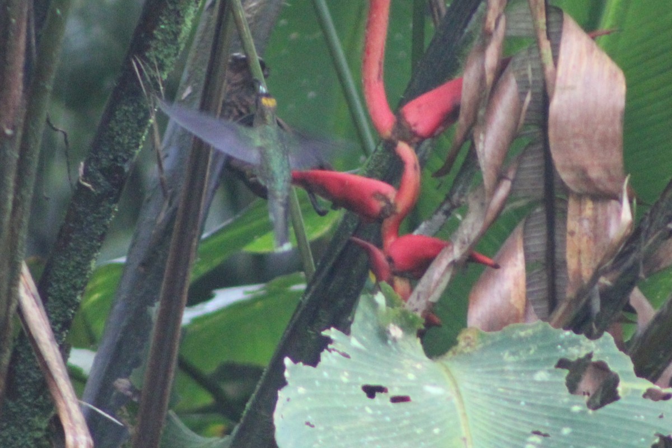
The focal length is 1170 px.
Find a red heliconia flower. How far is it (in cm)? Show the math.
Pixel: (421, 255)
Edge pixels: (385, 253), (498, 265)
Size in the image = sqrt((498 - 385)^2 + (265 - 253)^2) = 114 px
Physical size: about 8.2 cm
Distance = focal length * physical size / size in the image = 1170 * 8.2 / 114 = 84.2 cm
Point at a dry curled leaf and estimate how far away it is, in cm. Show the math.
Pixel: (587, 116)
Edge pixels: (571, 18), (594, 194)
Size in the image = sqrt((594 - 571)^2 + (194 - 18)^2) = 177 px
Physical size: about 12.8 cm
Distance = focal length * physical size / size in the image = 1170 * 12.8 / 177 = 84.6 cm
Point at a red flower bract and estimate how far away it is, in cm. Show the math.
Pixel: (349, 191)
Edge pixels: (292, 174), (393, 206)
Size in the image = sqrt((393 - 292)^2 + (206 - 174)^2) = 106 px
Physical size: about 7.6 cm
Distance = focal length * physical size / size in the image = 1170 * 7.6 / 106 = 83.9 cm
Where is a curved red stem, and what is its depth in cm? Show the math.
Pixel: (402, 194)
Edge pixels: (386, 250), (412, 148)
Size in the image = sqrt((412 - 386)^2 + (250 - 148)^2) = 105 px
Physical size: about 7.5 cm
Distance = focal length * physical size / size in the image = 1170 * 7.5 / 105 = 83.6 cm
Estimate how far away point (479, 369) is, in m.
0.804
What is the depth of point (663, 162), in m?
1.087
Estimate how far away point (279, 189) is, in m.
1.003
